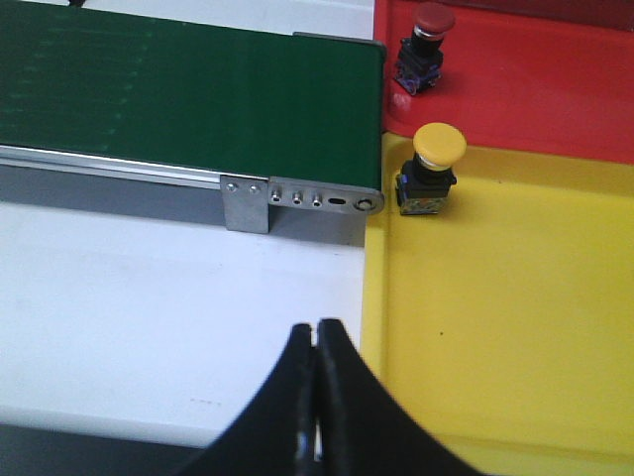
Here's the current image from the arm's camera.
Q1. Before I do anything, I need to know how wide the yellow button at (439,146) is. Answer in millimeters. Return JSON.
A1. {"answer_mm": 36}

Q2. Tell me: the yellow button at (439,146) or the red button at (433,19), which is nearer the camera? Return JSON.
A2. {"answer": "yellow button"}

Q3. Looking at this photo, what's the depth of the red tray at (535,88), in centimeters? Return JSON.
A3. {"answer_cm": 49.5}

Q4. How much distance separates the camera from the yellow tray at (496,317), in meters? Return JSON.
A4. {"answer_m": 0.359}

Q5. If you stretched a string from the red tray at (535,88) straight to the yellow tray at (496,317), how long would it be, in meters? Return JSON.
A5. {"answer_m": 0.262}

